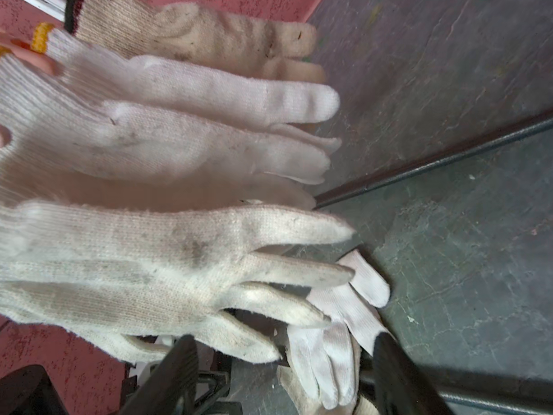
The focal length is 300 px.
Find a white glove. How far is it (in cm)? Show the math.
Location: (325, 355)
Endpoints: (307, 395), (367, 262)
Size in the image = sqrt((367 - 307)**2 + (395 - 262)**2) = 146 px
Physical size ~ 15.3 cm
Distance = focal length * physical size / size in the image = 300 * 15.3 / 146 = 31.4 cm
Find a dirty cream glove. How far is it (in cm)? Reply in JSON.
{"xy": [178, 41], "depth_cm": 18.6}
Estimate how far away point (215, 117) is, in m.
0.17
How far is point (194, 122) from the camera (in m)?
0.16
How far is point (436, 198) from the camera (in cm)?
30.7
